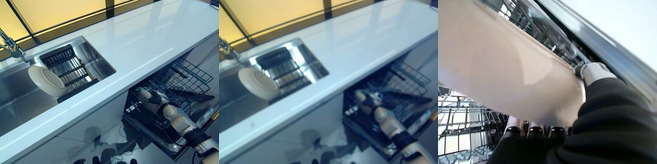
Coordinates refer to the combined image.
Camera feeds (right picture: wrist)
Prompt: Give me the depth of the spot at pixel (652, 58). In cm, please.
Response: 14.2

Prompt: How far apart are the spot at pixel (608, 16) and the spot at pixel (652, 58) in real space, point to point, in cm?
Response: 9.3

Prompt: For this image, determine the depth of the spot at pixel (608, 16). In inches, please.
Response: 6.9

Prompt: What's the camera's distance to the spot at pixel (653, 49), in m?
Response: 0.140

